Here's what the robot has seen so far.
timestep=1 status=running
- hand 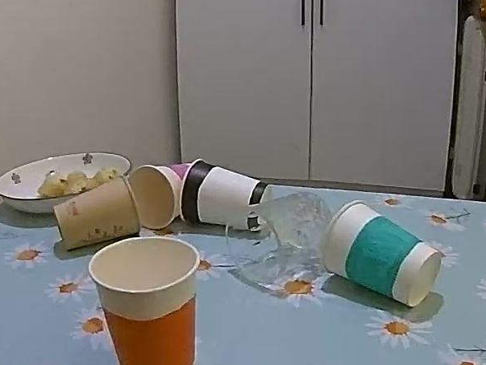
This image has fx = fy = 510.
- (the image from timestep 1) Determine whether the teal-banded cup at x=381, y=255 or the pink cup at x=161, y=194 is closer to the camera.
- the teal-banded cup
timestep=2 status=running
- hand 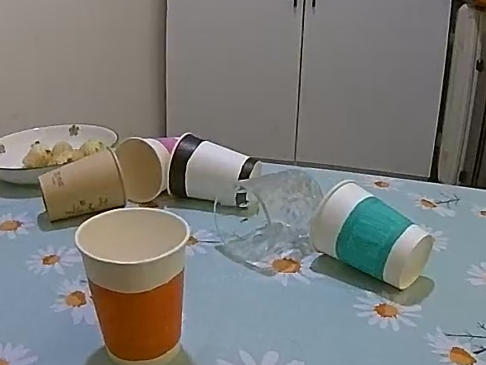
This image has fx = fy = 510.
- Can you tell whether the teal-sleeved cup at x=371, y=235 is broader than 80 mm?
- no
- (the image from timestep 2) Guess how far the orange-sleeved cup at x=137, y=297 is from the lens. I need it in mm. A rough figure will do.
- 289 mm
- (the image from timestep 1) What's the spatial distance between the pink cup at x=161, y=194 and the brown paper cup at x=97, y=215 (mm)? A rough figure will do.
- 78 mm
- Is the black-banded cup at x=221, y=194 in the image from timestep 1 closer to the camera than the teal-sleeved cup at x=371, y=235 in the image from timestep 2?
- no
